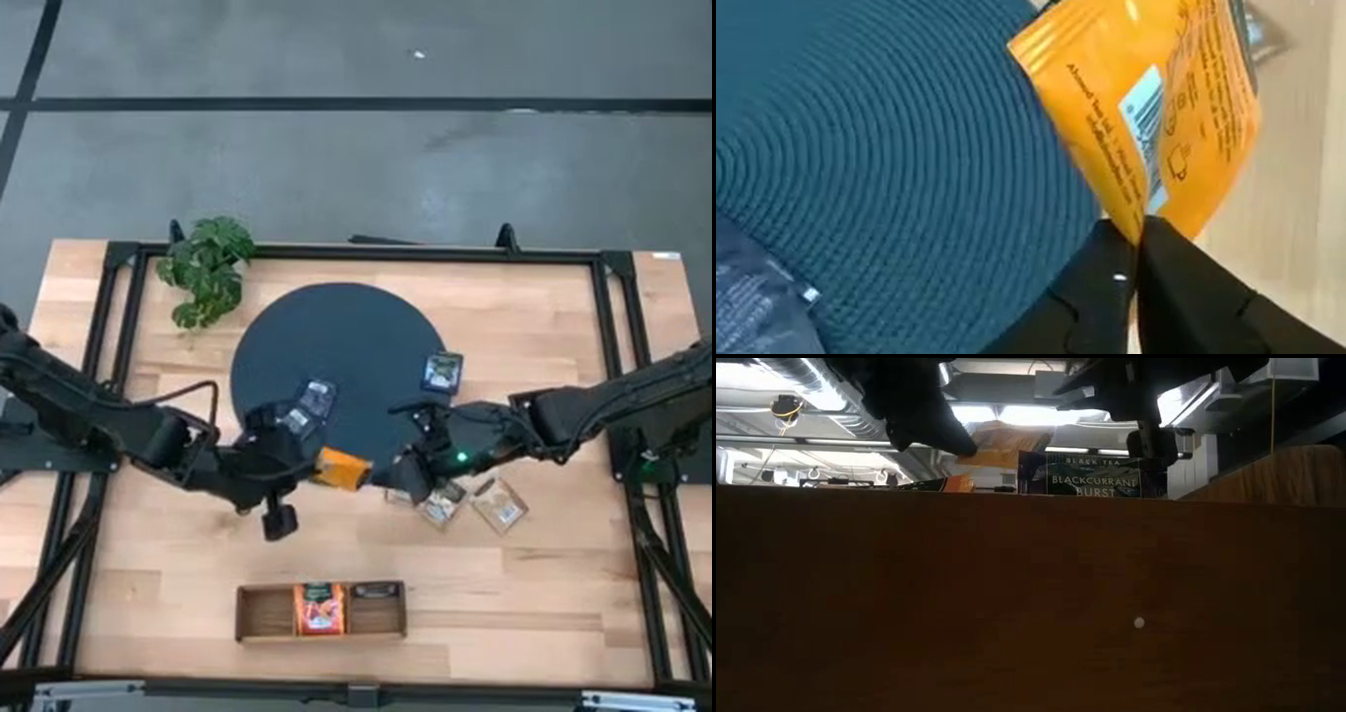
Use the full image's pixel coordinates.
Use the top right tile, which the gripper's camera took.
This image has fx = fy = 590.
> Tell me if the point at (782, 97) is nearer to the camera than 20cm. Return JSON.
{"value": false}
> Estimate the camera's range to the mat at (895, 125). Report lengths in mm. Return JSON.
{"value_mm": 282}
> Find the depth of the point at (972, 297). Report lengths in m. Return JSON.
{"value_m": 0.243}
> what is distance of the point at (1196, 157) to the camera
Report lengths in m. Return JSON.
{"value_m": 0.115}
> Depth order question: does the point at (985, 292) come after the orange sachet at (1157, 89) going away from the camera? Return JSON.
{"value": true}
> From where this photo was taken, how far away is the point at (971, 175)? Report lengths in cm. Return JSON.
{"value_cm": 26.8}
